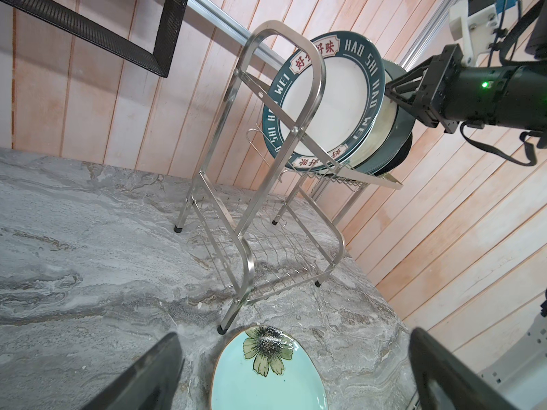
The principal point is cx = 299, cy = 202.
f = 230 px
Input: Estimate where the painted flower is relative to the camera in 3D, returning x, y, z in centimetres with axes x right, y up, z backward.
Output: (-4.7, -22.9, -40.0)
